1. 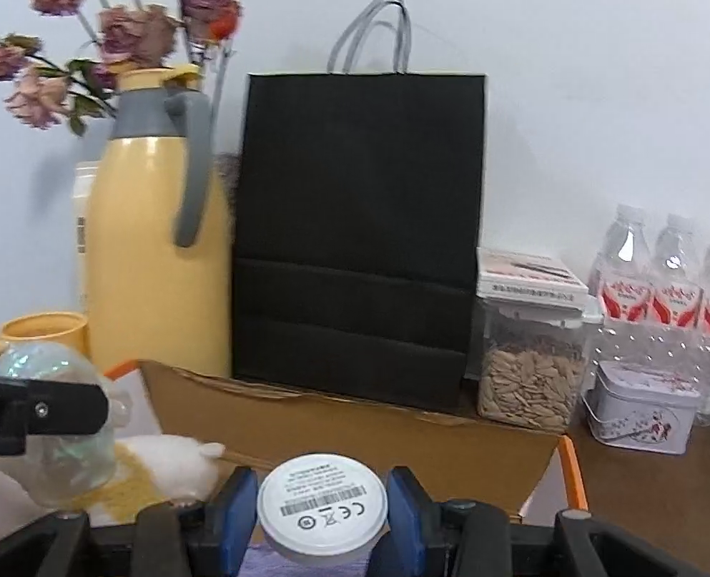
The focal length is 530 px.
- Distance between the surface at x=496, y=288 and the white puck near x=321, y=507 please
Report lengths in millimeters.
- 337 mm
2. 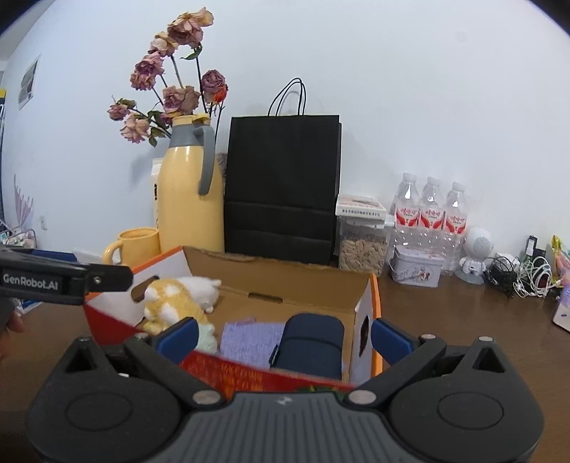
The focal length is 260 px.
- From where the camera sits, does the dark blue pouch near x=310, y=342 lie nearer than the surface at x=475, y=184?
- yes
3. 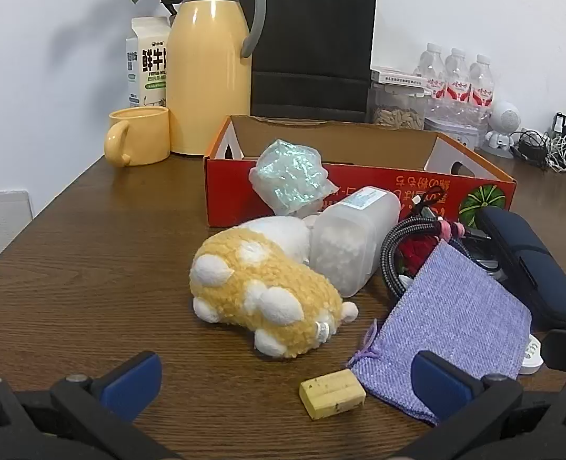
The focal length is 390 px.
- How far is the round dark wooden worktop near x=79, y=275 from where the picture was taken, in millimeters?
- 300 mm
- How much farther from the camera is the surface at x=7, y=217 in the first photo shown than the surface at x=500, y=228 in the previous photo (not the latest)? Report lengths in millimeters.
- 266 mm
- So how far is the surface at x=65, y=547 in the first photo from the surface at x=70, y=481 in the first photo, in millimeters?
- 116 mm
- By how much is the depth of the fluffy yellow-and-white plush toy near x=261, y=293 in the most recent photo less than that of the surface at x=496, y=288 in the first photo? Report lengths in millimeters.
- 220 mm
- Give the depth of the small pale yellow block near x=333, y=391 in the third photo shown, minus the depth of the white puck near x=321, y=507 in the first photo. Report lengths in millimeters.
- 64 mm
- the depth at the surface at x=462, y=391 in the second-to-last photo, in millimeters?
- 50 mm
